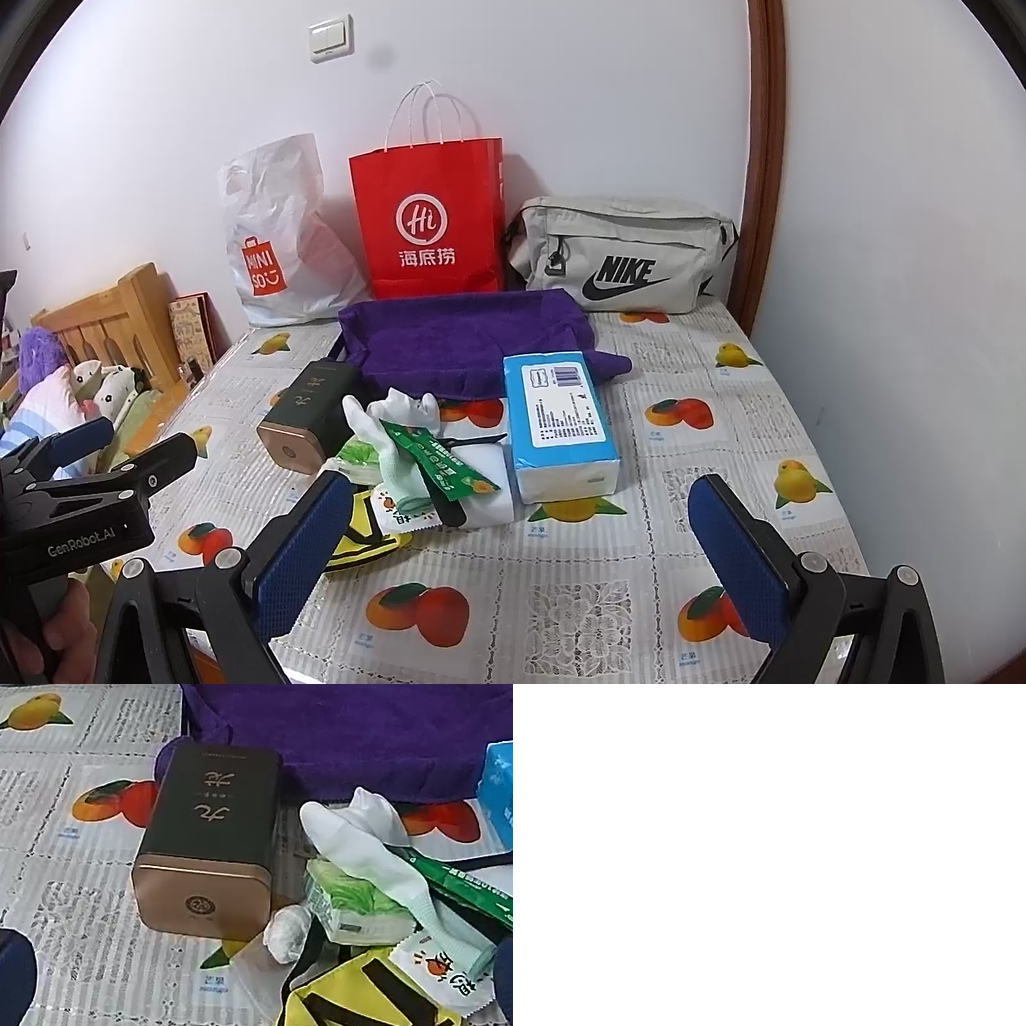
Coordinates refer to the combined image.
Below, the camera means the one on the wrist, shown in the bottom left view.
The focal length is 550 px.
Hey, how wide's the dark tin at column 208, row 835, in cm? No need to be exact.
8 cm.

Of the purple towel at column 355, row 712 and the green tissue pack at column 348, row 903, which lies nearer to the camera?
The green tissue pack.

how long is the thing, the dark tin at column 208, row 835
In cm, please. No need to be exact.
13 cm.

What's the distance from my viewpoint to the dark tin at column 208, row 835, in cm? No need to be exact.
32 cm.

